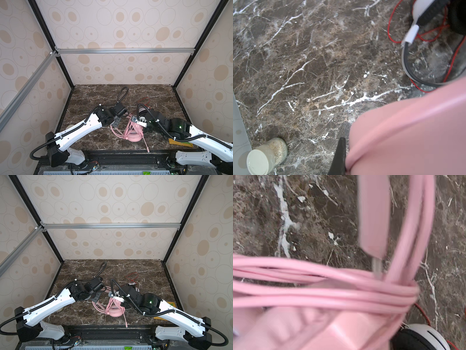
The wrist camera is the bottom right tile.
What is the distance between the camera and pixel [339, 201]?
roughly 397 millimeters

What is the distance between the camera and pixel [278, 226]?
roughly 354 millimeters

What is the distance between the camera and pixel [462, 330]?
roughly 454 millimeters

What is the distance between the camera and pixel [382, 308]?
roughly 99 millimeters

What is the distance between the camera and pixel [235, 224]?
roughly 336 millimeters

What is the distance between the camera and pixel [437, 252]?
roughly 463 millimeters

